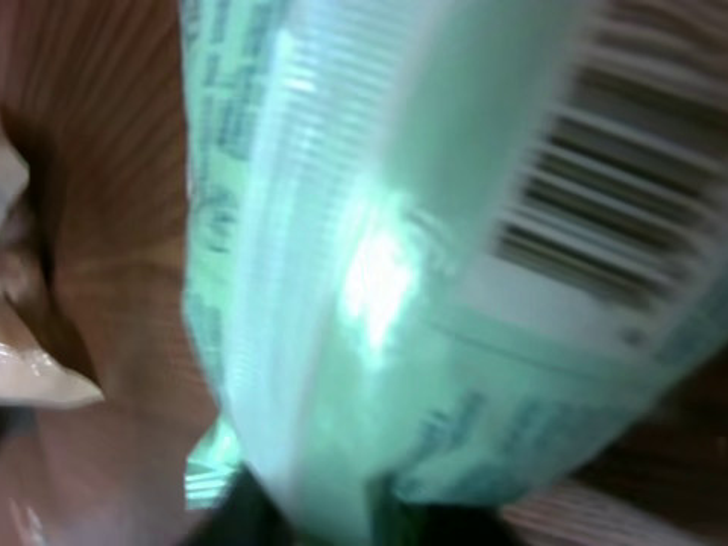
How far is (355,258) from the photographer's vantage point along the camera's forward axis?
66mm

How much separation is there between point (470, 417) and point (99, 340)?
0.730 ft

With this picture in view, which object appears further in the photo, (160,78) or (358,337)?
(160,78)

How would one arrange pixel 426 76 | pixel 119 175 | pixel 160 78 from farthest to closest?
pixel 119 175 → pixel 160 78 → pixel 426 76

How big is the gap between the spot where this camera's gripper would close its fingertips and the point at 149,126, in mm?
112

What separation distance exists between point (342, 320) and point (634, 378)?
42mm

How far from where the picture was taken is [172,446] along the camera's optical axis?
21.5 cm

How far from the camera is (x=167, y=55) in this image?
129 millimetres

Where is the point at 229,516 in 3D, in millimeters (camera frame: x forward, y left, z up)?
(60, 17, -30)

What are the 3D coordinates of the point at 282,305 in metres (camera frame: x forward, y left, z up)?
(0.072, 0.012, -0.005)

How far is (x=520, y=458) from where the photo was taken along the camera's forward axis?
7.0 cm

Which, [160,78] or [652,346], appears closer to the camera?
[652,346]

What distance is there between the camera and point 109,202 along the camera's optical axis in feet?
0.593

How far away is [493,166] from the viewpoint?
61 mm

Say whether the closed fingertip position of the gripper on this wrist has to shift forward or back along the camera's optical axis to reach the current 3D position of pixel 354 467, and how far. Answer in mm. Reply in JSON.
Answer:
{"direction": "back", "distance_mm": 25}

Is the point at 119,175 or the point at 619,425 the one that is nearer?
the point at 619,425

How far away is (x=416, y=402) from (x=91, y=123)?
162 millimetres

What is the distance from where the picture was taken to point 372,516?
2.81 inches

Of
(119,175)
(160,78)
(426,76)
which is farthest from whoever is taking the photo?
(119,175)

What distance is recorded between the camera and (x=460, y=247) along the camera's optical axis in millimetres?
63

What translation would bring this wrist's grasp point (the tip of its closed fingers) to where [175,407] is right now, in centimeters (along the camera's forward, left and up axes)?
(10.4, 7.5, -2.0)

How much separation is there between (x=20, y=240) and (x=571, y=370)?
261mm

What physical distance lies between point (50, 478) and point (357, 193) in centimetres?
52.6

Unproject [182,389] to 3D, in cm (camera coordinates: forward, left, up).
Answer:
(18.9, 7.0, -4.5)

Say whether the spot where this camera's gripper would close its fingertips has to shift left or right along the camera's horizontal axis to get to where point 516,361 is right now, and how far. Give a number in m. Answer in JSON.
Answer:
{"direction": "right", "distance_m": 0.022}

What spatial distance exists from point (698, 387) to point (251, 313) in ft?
0.216

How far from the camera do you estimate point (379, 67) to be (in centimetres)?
6.1
